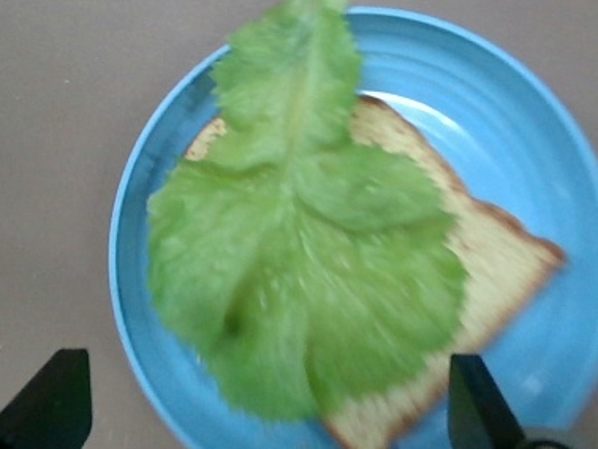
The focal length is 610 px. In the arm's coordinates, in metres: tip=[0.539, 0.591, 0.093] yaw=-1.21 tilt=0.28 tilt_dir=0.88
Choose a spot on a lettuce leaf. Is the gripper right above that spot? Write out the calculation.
Lettuce leaf: at (302, 269)
Where the gripper would land: (310, 326)
Error right in the picture ≈ -0.003 m
Error up in the picture ≈ 0.020 m
Picture right, in the arm's axes = (cos(yaw), sin(yaw)) = (cos(-1.21), sin(-1.21)) = (0.353, -0.936)
Picture up, in the arm's axes = (-sin(yaw), cos(yaw)) = (0.936, 0.353)
Move = error right × picture right + error up × picture up = -0.003 × (0.353, -0.936) + 0.020 × (0.936, 0.353) = (0.018, 0.010) m
Target = tip + move = (0.539, 0.591) + (0.018, 0.010) = (0.557, 0.601) m
Length of the move = √(0.018² + 0.010²) = 0.021 m
Lined up (within 0.02 m)? 0.021 ≥ 0.02, so no
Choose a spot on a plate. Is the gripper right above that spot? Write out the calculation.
Plate: at (513, 143)
Where the gripper would land: (310, 326)
Error right in the picture ≈ 0.080 m
Error up in the picture ≈ 0.069 m
Picture right, in the arm's axes = (cos(yaw), sin(yaw)) = (cos(-1.21), sin(-1.21)) = (0.353, -0.936)
Picture up, in the arm's axes = (-sin(yaw), cos(yaw)) = (0.936, 0.353)
Move = error right × picture right + error up × picture up = 0.080 × (0.353, -0.936) + 0.069 × (0.936, 0.353) = (0.093, -0.051) m
Target = tip + move = (0.539, 0.591) + (0.093, -0.051) = (0.632, 0.540) m
Length of the move = √(0.093² + (-0.051)²) = 0.106 m
Lined up (within 0.02 m)? 0.106 ≥ 0.02, so no
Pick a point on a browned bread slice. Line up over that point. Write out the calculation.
Browned bread slice: at (510, 261)
Where the gripper would land: (310, 326)
Error right in the picture ≈ 0.076 m
Error up in the picture ≈ 0.023 m
Picture right, in the arm's axes = (cos(yaw), sin(yaw)) = (cos(-1.21), sin(-1.21)) = (0.353, -0.936)
Picture up, in the arm's axes = (-sin(yaw), cos(yaw)) = (0.936, 0.353)
Move = error right × picture right + error up × picture up = 0.076 × (0.353, -0.936) + 0.023 × (0.936, 0.353) = (0.048, -0.063) m
Target = tip + move = (0.539, 0.591) + (0.048, -0.063) = (0.587, 0.528) m
Length of the move = √(0.048² + (-0.063)²) = 0.079 m
Lined up already (within 0.02 m)? 0.079 ≥ 0.02, so no
